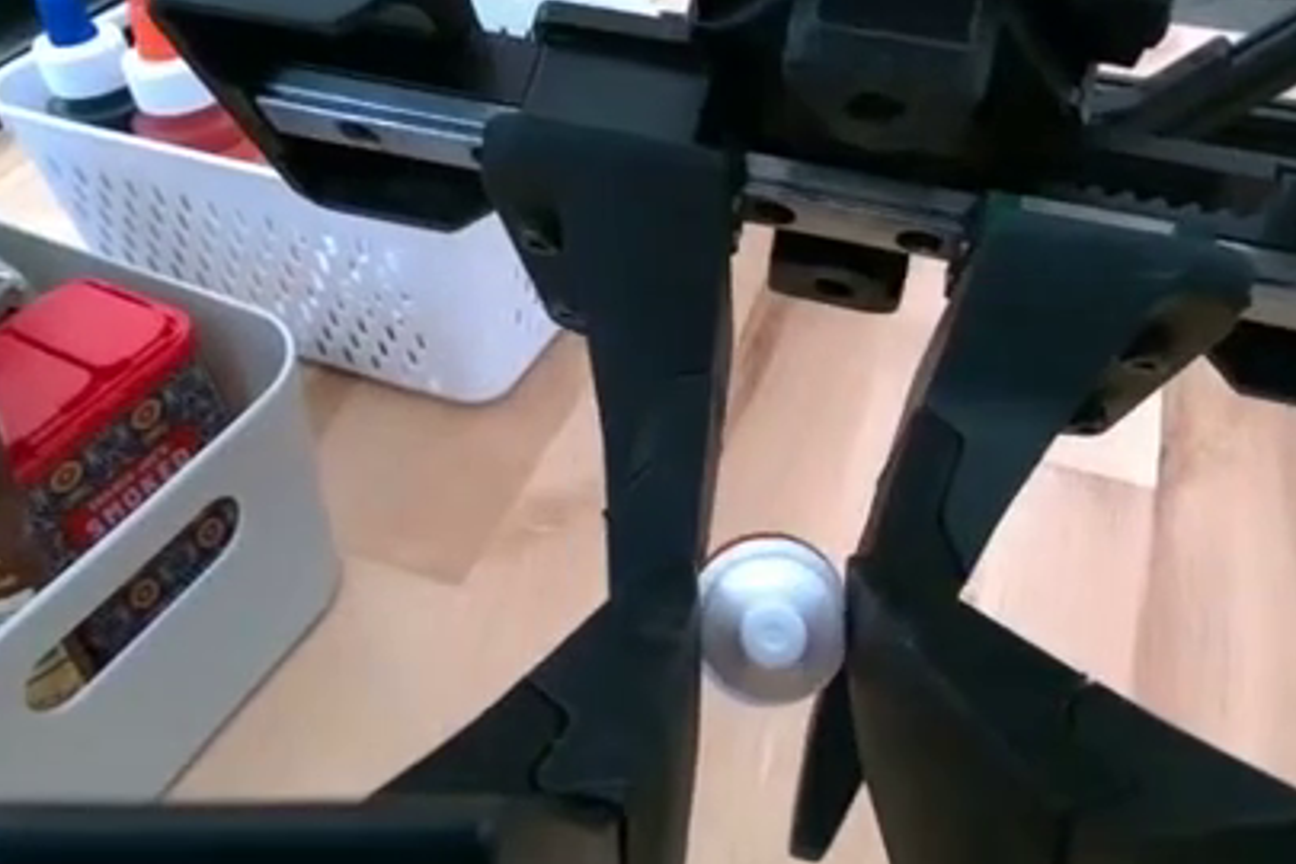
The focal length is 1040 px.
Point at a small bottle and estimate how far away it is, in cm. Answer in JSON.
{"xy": [81, 46], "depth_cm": 32.6}
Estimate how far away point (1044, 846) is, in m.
0.060
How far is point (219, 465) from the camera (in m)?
0.223
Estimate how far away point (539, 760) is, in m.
0.064
